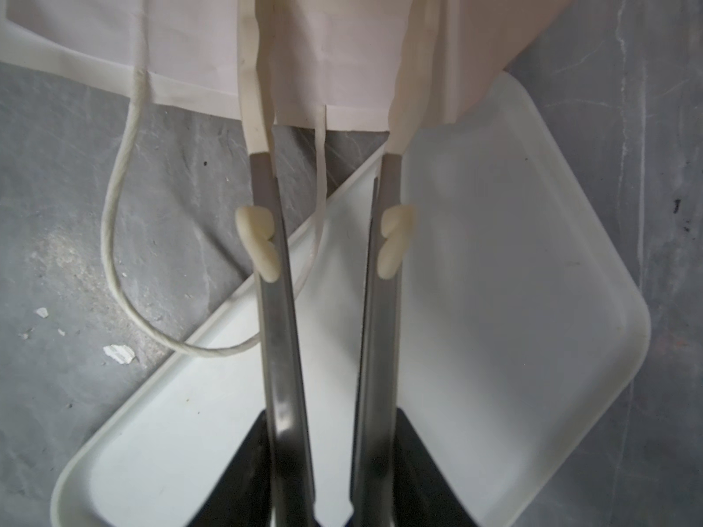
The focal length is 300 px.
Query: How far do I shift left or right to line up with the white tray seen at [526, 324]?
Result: right: 12.6 centimetres
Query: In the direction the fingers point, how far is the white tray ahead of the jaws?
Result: 8.6 centimetres
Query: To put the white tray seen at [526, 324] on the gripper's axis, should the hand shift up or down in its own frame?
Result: down
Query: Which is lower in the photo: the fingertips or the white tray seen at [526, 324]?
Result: the fingertips
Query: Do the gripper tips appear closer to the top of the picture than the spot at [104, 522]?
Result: yes
